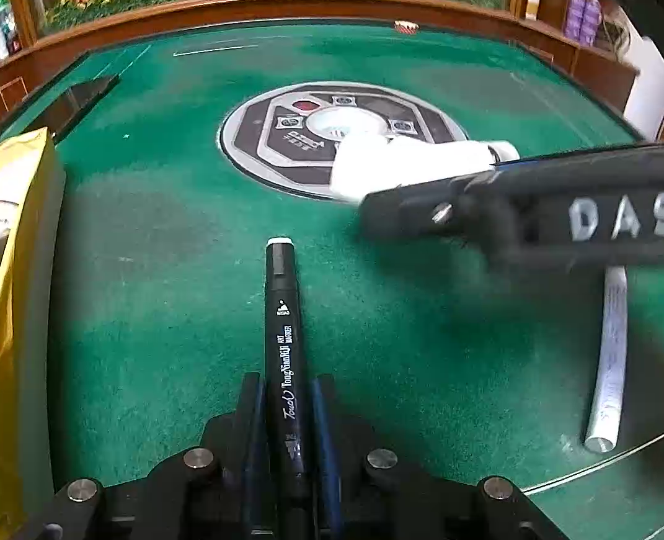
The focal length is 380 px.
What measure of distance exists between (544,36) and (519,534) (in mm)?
1577

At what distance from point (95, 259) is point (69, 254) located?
22 millimetres

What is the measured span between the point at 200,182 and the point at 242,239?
0.207ft

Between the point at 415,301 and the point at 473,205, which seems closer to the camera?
the point at 473,205

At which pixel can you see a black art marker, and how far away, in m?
(285, 329), 0.138 m

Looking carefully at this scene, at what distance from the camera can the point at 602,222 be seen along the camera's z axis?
54 mm

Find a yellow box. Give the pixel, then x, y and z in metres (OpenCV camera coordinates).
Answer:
(12, 254), at (-0.129, -0.008, 0.114)

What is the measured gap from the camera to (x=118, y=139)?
0.879 feet

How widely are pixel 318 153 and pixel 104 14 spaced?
50.35 inches

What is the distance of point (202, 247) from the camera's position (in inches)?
7.34

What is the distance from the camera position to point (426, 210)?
0.359ft

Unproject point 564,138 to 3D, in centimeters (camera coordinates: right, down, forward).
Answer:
(24.0, -13.4, 31.9)

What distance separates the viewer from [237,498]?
67 millimetres

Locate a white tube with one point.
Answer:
(610,360)

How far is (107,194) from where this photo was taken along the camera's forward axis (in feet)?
0.710

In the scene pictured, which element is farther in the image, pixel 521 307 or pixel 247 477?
pixel 521 307

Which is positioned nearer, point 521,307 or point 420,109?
point 521,307

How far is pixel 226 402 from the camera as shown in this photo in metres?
0.133

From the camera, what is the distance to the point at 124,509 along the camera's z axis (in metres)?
0.059

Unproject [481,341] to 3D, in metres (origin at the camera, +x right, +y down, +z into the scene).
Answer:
(0.067, 0.031, 0.158)
